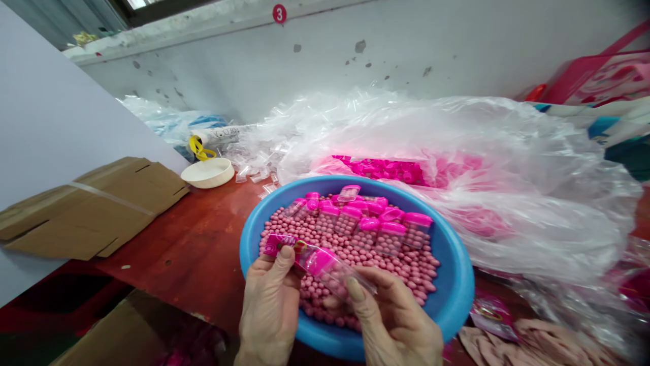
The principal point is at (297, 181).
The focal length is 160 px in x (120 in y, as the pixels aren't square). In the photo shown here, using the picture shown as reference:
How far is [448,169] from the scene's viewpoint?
32.0 centimetres

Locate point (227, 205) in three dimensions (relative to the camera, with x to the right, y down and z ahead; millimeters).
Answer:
(-212, 96, 482)

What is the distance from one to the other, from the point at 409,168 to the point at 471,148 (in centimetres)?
13.3

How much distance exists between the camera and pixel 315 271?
0.558 ft

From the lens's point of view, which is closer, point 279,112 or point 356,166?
point 356,166

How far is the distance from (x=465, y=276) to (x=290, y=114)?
0.678 m

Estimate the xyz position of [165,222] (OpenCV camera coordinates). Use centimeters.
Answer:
(-37.3, 15.4, 45.2)

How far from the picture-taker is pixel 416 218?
0.272 meters

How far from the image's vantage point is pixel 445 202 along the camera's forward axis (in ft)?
0.911

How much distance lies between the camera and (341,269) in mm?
171

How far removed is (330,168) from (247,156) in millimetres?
373

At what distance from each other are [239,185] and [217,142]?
0.966ft

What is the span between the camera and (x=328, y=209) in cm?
33.1

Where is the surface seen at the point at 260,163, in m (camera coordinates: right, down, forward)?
(-0.137, -0.090, 0.584)

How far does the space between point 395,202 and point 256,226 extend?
0.280m

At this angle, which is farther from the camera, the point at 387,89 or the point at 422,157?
the point at 387,89

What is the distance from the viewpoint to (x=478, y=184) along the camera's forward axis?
28.5cm

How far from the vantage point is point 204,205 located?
0.492 metres

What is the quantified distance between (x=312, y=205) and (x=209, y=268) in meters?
0.278

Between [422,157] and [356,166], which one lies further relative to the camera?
[356,166]

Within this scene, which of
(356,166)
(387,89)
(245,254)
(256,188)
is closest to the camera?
(245,254)

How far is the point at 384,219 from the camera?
0.276 metres

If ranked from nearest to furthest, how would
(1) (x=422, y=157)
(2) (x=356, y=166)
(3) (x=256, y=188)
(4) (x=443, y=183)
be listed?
(1) (x=422, y=157) < (4) (x=443, y=183) < (2) (x=356, y=166) < (3) (x=256, y=188)
